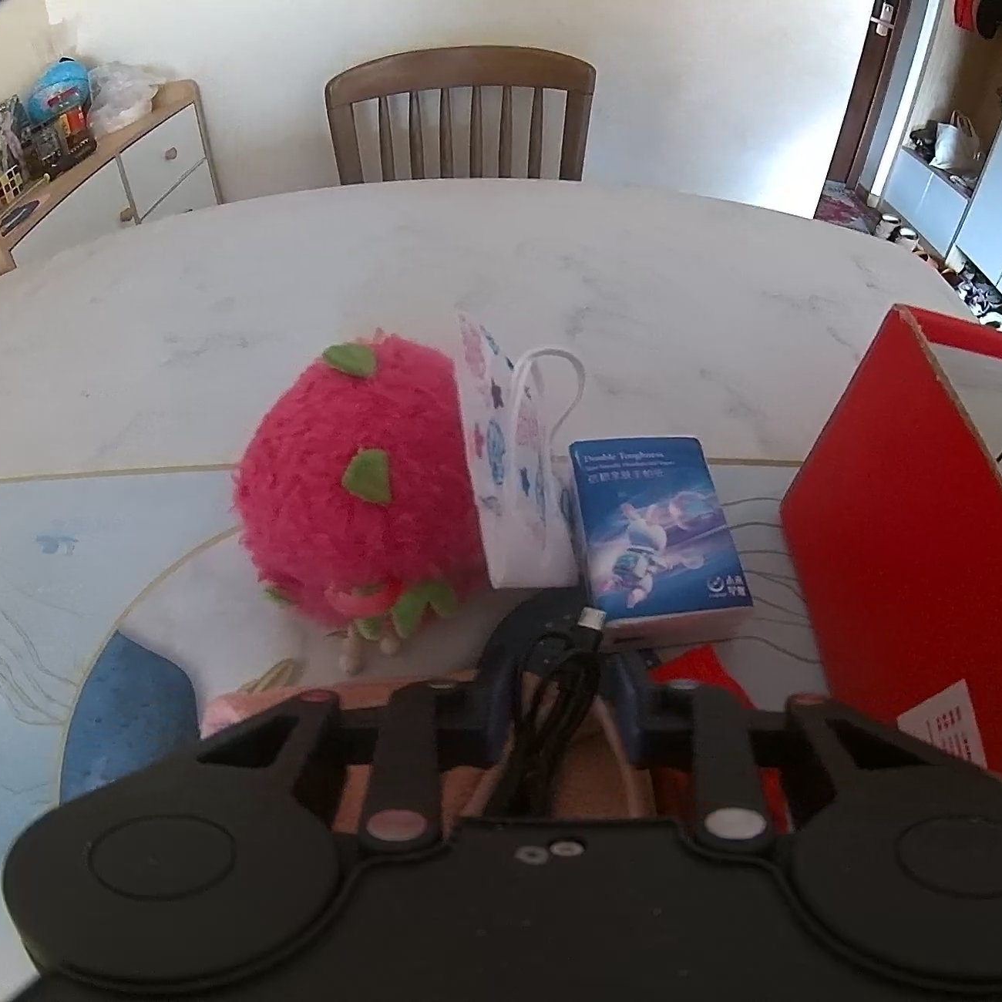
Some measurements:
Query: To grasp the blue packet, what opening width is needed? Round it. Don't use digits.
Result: Five centimetres.
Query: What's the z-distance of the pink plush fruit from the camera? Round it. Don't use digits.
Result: Fourteen centimetres.
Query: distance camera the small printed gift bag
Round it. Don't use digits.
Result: Fifteen centimetres.
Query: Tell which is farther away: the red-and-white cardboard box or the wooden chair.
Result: The wooden chair.
